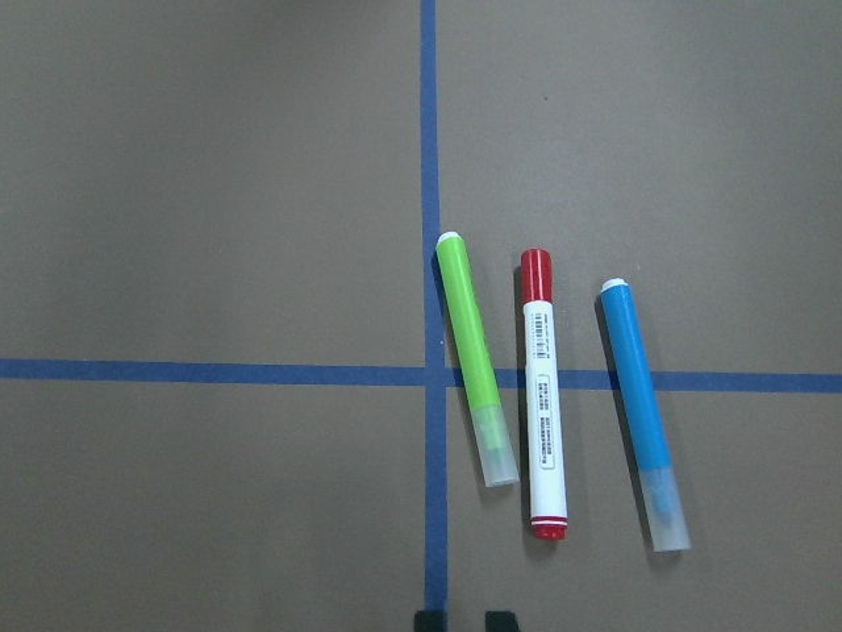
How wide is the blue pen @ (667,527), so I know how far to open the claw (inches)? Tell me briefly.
Somewhere near 0.6 inches.
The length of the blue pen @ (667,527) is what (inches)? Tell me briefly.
Around 5.1 inches, longest side.
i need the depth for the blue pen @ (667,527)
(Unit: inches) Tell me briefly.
10.5 inches, roughly.
